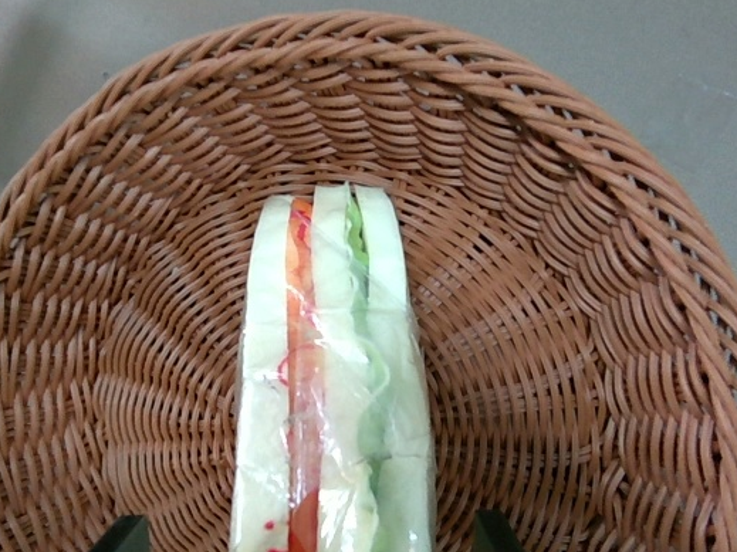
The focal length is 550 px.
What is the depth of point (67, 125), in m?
0.204
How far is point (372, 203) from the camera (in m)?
0.193
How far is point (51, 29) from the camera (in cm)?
27.0
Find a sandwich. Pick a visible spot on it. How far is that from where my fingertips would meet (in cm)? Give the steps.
Where the fingertips would meet: at (308, 495), depth ~ 16.3 cm
Sandwich: at (331, 541), depth ~ 12.0 cm
Ahead = object depth - fingertip depth = 12.0 - 16.3 = -4.3 cm
Right of the fingertips ~ 0.8 cm
Down from the fingertips ~ -0.4 cm
Straight-line distance = sqrt(ahead**2 + right**2 + down**2) = sqrt((-4.3)**2 + 0.8**2 + (-0.4)**2) = 4.4 cm
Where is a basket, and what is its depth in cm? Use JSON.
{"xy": [602, 385], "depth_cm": 20.2}
